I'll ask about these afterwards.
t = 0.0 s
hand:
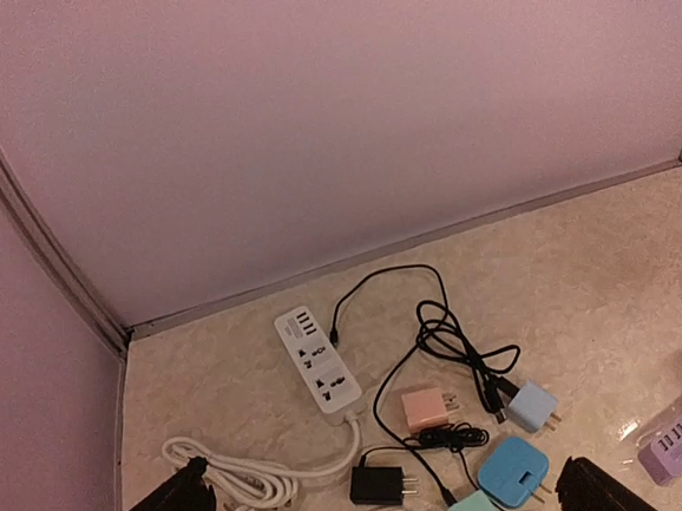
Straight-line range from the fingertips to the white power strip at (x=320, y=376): 368 millimeters.
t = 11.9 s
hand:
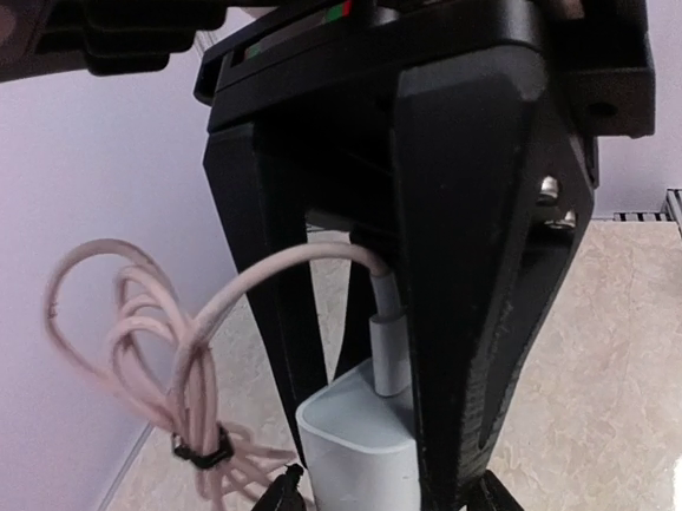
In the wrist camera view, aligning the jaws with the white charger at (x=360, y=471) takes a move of 5 millimeters to the left and 26 millimeters up.
